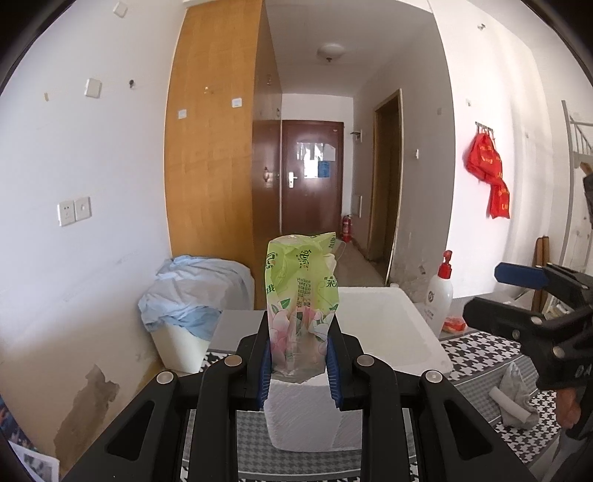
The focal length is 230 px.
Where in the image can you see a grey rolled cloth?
(515, 400)

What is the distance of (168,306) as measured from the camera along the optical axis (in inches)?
37.77

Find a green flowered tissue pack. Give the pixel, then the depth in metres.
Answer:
[302, 293], 0.111 metres

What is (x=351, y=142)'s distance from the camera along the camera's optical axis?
11.180 feet

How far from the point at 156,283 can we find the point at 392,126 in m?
2.822

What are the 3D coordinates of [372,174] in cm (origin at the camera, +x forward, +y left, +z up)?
(266.2, -94.3, 106.2)

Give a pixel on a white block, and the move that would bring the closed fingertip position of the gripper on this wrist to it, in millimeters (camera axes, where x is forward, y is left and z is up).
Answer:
(308, 415), offset (43, -9, -110)

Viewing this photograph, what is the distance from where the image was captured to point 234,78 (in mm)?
1013

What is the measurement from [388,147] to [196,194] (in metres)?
2.281

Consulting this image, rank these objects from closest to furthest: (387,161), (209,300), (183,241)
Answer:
(209,300), (183,241), (387,161)

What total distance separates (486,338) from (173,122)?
1759mm

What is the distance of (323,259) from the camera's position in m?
0.127

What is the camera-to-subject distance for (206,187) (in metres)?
1.253

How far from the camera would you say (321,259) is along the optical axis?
4.96 inches

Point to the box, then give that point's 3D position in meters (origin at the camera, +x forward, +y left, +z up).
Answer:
[419, 326], at (0.223, -0.137, -0.078)

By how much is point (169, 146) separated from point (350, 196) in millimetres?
3105

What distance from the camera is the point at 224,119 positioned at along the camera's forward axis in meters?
1.109

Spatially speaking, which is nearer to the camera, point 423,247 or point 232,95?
point 232,95

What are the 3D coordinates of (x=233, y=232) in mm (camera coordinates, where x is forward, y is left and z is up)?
(1355, 395, 157)

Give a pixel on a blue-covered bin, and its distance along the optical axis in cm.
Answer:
(193, 297), 102.1 cm

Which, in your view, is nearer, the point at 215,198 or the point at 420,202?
the point at 215,198

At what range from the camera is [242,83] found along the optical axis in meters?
1.030
